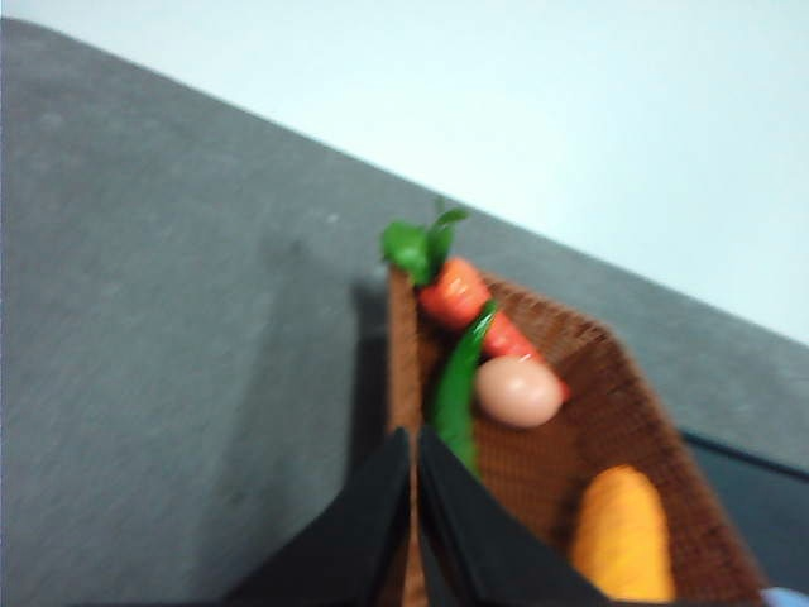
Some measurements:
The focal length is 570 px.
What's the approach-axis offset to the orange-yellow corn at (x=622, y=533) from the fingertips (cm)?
around 12.0 centimeters

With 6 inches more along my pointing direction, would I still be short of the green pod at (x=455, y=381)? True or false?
true

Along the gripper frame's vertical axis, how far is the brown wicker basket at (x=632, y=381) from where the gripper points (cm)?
12.6 centimeters down

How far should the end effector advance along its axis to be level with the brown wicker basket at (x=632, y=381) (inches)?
around 10.4 inches

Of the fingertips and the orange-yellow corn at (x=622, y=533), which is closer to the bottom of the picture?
the orange-yellow corn at (x=622, y=533)

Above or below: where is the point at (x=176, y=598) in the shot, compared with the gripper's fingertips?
below

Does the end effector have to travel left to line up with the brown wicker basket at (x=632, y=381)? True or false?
false

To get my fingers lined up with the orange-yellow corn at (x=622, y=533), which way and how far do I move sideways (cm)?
10.1 centimeters right

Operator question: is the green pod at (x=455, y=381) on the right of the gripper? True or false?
true

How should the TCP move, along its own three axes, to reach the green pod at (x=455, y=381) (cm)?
2.5 centimeters right / 9.7 centimeters down / 20.9 centimeters forward

